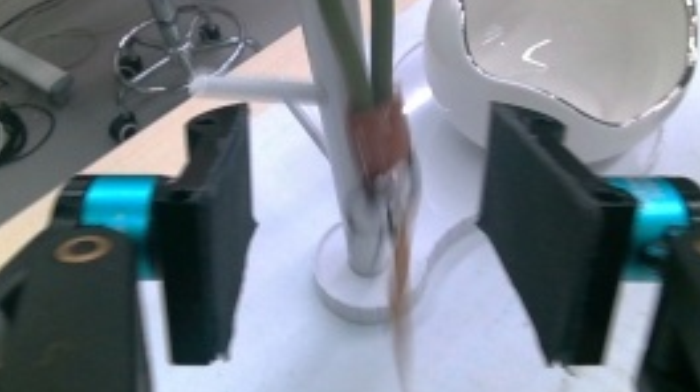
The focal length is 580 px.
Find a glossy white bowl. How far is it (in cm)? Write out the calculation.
Pixel: (563, 19)
Edge pixels: (427, 19), (695, 60)
Apparent span = √((695 − 427)² + (60 − 19)²) = 271 px
Actual span ≈ 13.2 cm
Distance = focal length × actual span / apparent span = 580 × 13.2 / 271 = 28.3 cm
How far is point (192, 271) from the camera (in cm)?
8.4
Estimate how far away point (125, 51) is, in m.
1.509
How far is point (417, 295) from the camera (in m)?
0.290
